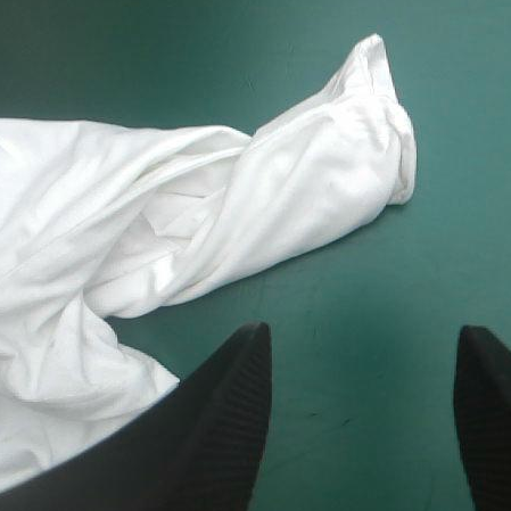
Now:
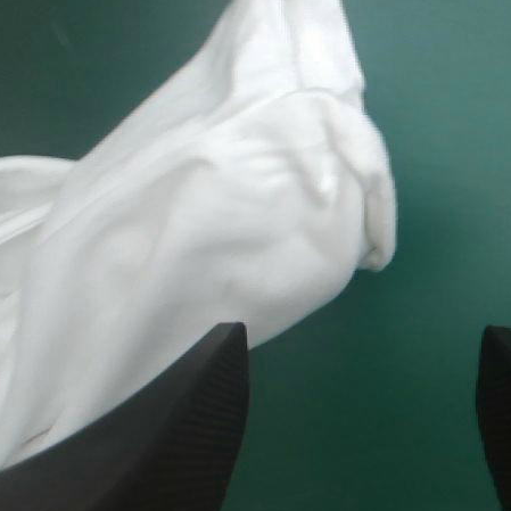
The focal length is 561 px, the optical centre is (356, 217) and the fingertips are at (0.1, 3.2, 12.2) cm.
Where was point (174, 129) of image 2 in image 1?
[316, 107]
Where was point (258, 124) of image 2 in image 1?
[354, 106]
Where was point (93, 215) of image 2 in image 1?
[271, 142]
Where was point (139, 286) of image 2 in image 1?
[285, 184]
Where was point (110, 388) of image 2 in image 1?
[256, 243]
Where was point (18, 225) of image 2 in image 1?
[224, 152]
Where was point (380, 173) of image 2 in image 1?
[409, 134]
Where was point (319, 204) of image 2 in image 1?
[379, 149]
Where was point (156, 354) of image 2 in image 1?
[286, 223]
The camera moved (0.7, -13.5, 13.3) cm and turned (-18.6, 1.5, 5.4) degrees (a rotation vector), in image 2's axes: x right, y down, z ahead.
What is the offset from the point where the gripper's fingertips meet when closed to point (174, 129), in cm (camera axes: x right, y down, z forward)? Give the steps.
Same point in image 1: (316, 107)
Lens distortion: small
With the camera's turn undone = (316, 107) rotated by (18.6, -1.5, -5.4) degrees = (274, -97)
Shift in y = -97 − 129 = -226 px
Pixels from centre = -97 − 217 = -314 px
Depth = (focal length × move down − pixels from centre × move ahead) ÷ shift = (561 × (-13.5) − (-314) × 13.3) ÷ (-226) = (-7573.5 − (-4176.2)) ÷ (-226) = -3397.3 ÷ (-226) = 15.0 cm
Right of the camera = (x − centre x) × depth ÷ focal length = (174 − 356) × 15.0 ÷ 561 = -4.9 cm
Down from the camera = (y − centre y) × depth ÷ focal length = (129 − 217) × 15.0 ÷ 561 = -2.4 cm
From the fingertips = (right, down, depth) − fingertips = (-4.9, -2.4, 15.0) − (0.1, 3.2, 12.2) = (-5.0, -5.6, 2.8) cm
If I closed now, would that point be between the fingertips? no
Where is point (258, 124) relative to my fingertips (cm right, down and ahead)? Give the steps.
Same point in image 1: (354, 106)
Lens distortion: small
With the camera's turn undone = (354, 106) rotated by (18.6, -1.5, -5.4) degrees = (317, -102)
Shift in y = -102 − 124 = -226 px
Pixels from centre = -102 − 217 = -319 px
Depth = (focal length × move down − pixels from centre × move ahead) ÷ shift = (561 × (-13.5) − (-319) × 13.3) ÷ (-226) = (-7573.5 − (-4242.7)) ÷ (-226) = -3330.8 ÷ (-226) = 14.7 cm
Right of the camera = (x − centre x) × depth ÷ focal length = (258 − 356) × 14.7 ÷ 561 = -2.6 cm
Down from the camera = (y − centre y) × depth ÷ focal length = (124 − 217) × 14.7 ÷ 561 = -2.4 cm
From the fingertips = (right, down, depth) − fingertips = (-2.6, -2.4, 14.7) − (0.1, 3.2, 12.2) = (-2.7, -5.6, 2.5) cm
If I closed now, would that point be between the fingertips? no
